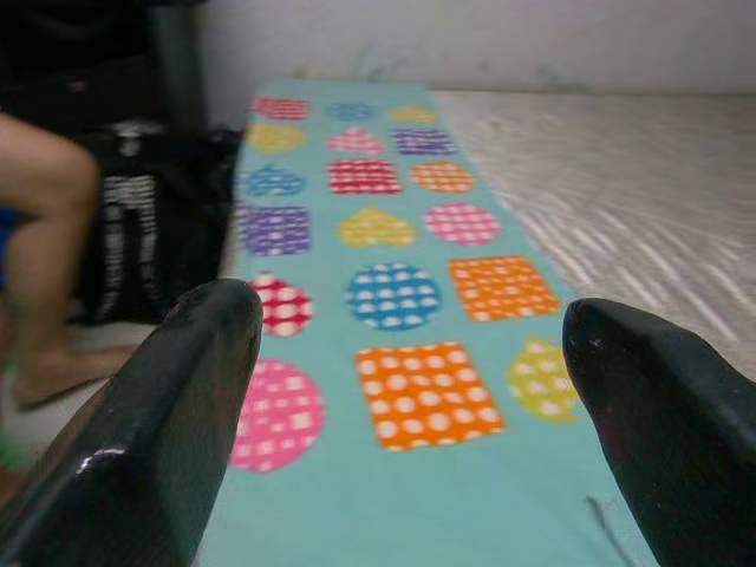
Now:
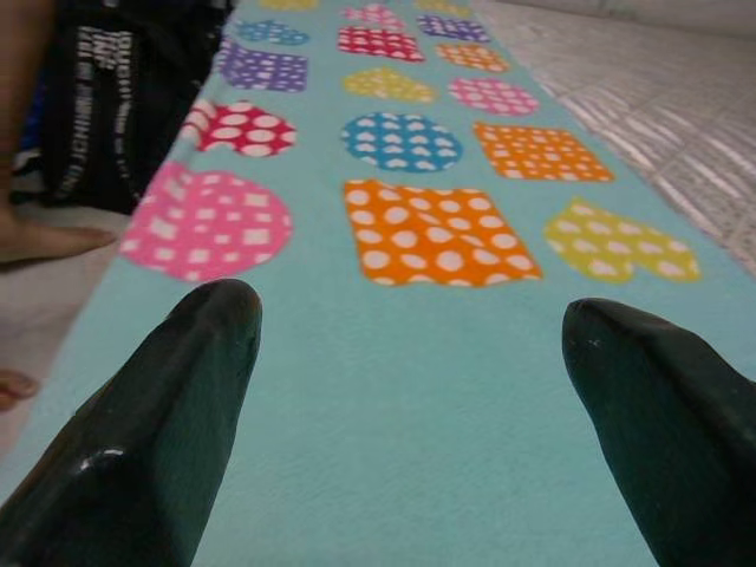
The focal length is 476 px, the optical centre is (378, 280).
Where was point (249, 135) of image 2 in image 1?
[277, 312]
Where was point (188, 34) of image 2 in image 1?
[197, 170]
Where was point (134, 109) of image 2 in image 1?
[157, 239]
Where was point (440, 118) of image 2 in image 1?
[420, 261]
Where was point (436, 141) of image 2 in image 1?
[419, 289]
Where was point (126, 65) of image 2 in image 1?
[149, 204]
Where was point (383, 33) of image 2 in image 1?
[365, 163]
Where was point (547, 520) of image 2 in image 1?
out of view
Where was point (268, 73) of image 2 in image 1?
[279, 233]
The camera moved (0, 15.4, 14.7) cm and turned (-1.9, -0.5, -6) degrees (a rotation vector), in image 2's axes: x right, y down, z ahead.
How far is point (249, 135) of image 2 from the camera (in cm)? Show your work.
Same point in image 1: (277, 312)
Lens distortion: small
With the camera's turn undone = (277, 312) rotated by (1.9, 0.5, 6) degrees = (279, 286)
Disparity in y = 286 - 135 = 151 px
Pixels from centre = 286 - 280 = 6 px
Depth = (focal length * move down - pixels from centre * move ahead) / disparity = (476 * 15.4 - 6 * 14.7) / 151 = (7330.4 - 88.2) / 151 = 7242.2 / 151 = 48.0 cm
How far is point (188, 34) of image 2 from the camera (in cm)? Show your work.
Same point in image 1: (197, 170)
Lens distortion: small
With the camera's turn undone = (197, 170) rotated by (1.9, 0.5, 6) degrees = (214, 135)
Disparity in y = 135 - 34 = 101 px
Pixels from centre = 135 - 280 = -145 px
Depth = (focal length * move down - pixels from centre * move ahead) / disparity = (476 * 15.4 - (-145) * 14.7) / 101 = (7330.4 - (-2131.5)) / 101 = 9461.9 / 101 = 93.7 cm
